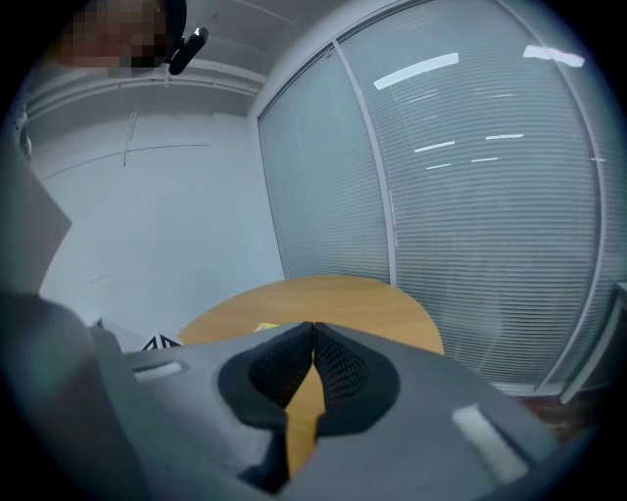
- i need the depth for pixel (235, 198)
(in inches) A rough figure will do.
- about 56 in
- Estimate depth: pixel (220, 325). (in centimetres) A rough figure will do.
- about 52 cm
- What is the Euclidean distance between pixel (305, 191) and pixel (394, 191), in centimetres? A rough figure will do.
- about 64 cm
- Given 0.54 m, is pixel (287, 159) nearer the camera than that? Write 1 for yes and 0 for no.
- 0
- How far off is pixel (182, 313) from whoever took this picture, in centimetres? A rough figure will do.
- about 104 cm
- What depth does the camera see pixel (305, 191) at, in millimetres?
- about 1064 mm
